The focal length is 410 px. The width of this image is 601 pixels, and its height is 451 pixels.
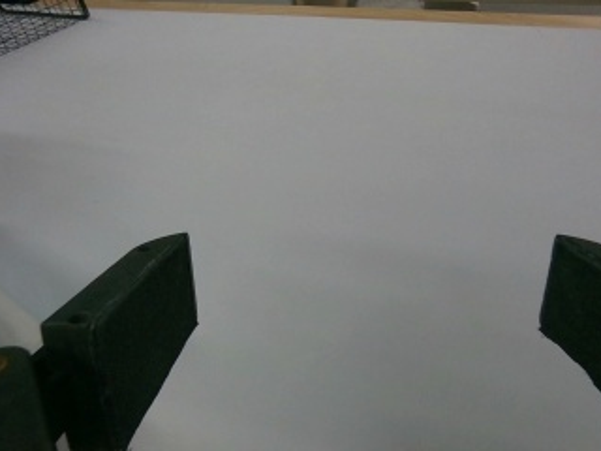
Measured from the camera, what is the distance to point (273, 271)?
0.612 feet

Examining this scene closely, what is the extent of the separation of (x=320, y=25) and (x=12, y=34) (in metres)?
0.35

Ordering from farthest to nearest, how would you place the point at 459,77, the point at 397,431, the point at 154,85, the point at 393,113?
the point at 154,85, the point at 459,77, the point at 393,113, the point at 397,431

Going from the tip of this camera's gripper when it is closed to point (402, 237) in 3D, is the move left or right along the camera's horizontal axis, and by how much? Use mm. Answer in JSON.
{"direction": "right", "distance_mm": 32}

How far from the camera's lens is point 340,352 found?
0.15 metres

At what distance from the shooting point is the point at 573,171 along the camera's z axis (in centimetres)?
21.2

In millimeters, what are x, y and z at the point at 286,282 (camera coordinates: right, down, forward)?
(-6, 25, 181)

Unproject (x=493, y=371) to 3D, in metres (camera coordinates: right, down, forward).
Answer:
(0.069, 0.052, 0.141)

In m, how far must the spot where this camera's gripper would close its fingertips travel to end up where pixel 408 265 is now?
0.08

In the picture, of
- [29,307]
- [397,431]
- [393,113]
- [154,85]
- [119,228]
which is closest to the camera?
[397,431]

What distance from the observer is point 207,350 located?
162mm

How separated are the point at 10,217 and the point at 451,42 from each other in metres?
0.35

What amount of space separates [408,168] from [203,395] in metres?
0.16

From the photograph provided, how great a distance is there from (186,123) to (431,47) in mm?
217

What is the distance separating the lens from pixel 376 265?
182 millimetres

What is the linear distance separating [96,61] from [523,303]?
412 mm

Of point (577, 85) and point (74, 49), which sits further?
point (74, 49)

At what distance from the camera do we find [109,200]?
0.24m

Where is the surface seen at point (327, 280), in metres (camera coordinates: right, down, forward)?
(0.012, 0.024, 0.179)

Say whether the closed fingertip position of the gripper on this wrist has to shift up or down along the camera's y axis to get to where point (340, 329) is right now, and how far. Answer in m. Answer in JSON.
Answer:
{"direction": "down", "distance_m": 0.035}

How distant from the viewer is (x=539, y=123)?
248 mm

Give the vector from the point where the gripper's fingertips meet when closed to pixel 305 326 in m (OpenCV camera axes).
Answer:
(-0.015, 0.034, 0.053)

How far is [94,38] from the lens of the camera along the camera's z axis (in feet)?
1.46

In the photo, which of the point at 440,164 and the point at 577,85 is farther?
the point at 577,85

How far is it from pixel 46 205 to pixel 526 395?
255mm

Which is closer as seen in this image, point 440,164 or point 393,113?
point 440,164

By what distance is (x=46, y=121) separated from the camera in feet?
1.04
